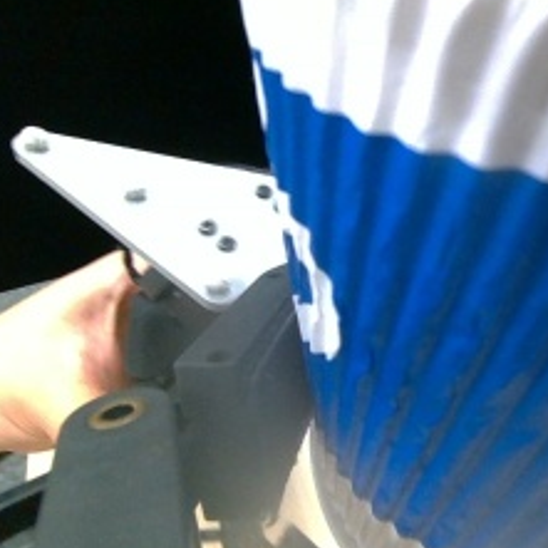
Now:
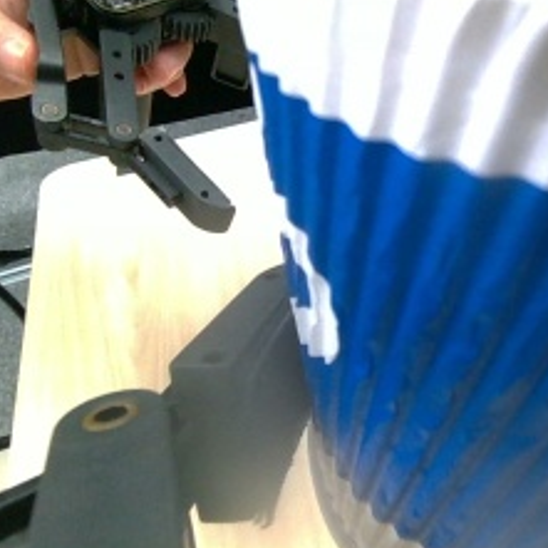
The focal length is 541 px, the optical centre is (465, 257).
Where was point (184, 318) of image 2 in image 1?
out of view
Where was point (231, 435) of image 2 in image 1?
moved
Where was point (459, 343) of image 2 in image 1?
moved
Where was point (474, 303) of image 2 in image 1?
moved
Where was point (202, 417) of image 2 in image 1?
moved
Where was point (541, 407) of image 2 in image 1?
moved
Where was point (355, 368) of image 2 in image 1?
on the gripper
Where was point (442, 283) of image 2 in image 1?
moved
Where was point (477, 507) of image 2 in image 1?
moved
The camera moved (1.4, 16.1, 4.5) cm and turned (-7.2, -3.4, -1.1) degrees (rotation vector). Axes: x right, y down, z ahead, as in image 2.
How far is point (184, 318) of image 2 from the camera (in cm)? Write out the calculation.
In image 1: out of view, so can't triangulate
Depth ≈ 37.7 cm
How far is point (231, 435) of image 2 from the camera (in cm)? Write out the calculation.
In image 1: it moved, so can't triangulate
Depth ≈ 6.6 cm
